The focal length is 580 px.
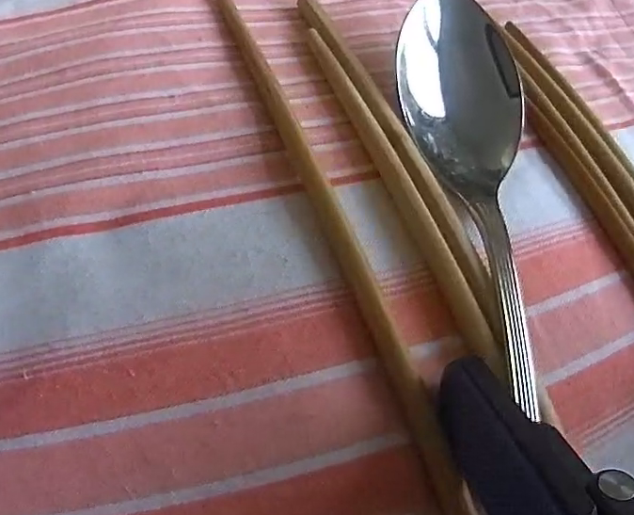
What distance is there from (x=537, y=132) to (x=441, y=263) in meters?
0.064

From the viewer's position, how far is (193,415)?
4.32 inches

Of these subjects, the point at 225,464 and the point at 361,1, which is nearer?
the point at 225,464

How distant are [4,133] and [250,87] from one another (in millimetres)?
68

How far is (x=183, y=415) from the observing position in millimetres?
109

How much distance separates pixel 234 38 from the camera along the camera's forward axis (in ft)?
0.531

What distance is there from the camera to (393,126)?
0.152 metres

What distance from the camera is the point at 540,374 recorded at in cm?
12.8

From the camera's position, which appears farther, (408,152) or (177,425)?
(408,152)

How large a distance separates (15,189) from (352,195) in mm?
82

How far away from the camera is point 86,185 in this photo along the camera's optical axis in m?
0.129

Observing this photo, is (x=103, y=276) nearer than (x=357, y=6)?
Yes

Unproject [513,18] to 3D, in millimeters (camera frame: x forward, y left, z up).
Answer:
(196, -77, 85)

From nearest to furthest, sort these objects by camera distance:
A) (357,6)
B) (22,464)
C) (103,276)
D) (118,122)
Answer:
(22,464), (103,276), (118,122), (357,6)

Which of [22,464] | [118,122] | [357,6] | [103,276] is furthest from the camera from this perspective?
[357,6]

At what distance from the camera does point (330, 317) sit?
125 mm

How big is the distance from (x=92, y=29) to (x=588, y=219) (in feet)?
0.512

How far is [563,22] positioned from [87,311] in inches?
7.85

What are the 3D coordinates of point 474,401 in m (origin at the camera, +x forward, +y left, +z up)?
(0.103, -0.030, -0.027)

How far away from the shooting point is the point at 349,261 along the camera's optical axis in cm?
13.2

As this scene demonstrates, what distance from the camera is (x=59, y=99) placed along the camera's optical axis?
5.51 inches

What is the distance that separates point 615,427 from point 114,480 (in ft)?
0.371

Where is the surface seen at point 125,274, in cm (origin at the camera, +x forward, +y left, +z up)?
(12.1, 4.1, -0.4)
